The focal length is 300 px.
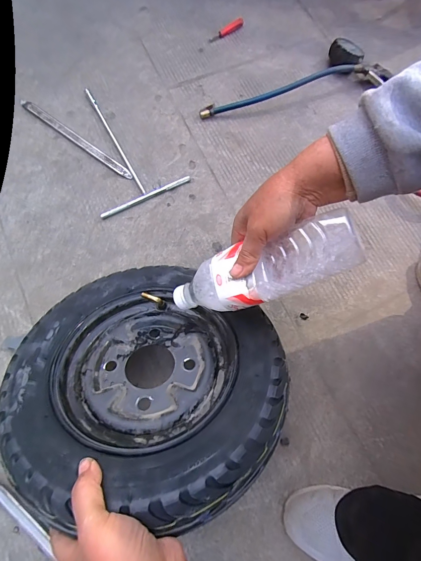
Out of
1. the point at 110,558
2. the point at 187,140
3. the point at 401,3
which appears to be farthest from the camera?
the point at 401,3

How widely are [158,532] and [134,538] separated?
0.113 ft

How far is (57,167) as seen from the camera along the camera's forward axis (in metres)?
0.59

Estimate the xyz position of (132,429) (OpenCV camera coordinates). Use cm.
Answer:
(-8.2, 15.8, 32.3)

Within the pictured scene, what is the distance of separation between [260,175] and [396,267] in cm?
30.2

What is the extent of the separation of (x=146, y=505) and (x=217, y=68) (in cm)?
77.0

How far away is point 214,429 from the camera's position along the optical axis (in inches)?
11.73

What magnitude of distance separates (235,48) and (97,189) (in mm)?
454

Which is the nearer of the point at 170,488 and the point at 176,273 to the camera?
the point at 170,488

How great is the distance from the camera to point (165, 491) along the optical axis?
0.850ft

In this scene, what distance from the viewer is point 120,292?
17.10 inches

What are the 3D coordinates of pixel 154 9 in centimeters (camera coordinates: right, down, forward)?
(-13.1, -63.7, 71.5)

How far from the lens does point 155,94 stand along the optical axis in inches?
25.00

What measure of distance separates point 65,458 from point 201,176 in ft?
1.62

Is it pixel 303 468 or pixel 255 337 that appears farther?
pixel 303 468

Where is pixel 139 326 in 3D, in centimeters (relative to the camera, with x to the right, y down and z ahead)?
(-9.8, 6.4, 42.4)

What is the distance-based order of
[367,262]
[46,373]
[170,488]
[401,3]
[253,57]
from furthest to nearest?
[401,3] > [253,57] > [367,262] > [46,373] > [170,488]

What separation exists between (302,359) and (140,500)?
0.33 metres

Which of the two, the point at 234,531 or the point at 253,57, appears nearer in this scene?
the point at 234,531

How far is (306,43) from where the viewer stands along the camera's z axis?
2.306 ft

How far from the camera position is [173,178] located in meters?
0.58

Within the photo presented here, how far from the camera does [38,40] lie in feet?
2.18

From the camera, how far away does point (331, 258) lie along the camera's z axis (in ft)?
0.99
